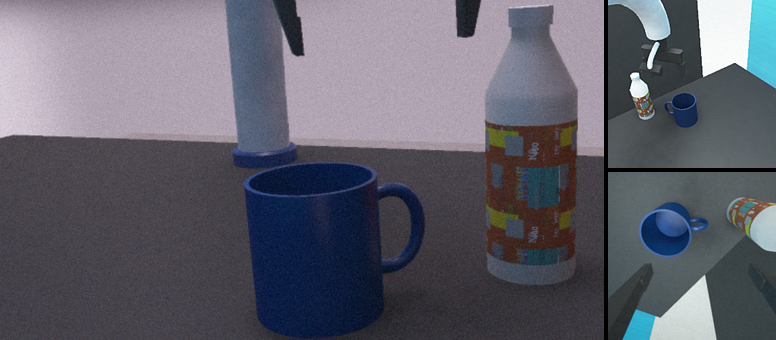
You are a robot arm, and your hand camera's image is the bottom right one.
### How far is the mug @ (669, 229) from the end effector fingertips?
0.188 meters.

